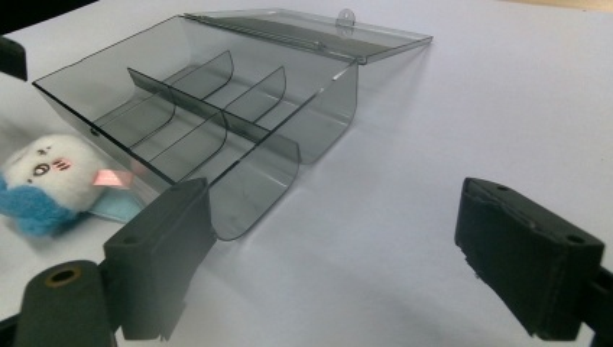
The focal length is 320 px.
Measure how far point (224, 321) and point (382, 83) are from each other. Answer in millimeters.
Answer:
193 mm
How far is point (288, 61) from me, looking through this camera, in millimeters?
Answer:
219 mm
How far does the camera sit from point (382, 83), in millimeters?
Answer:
239 mm
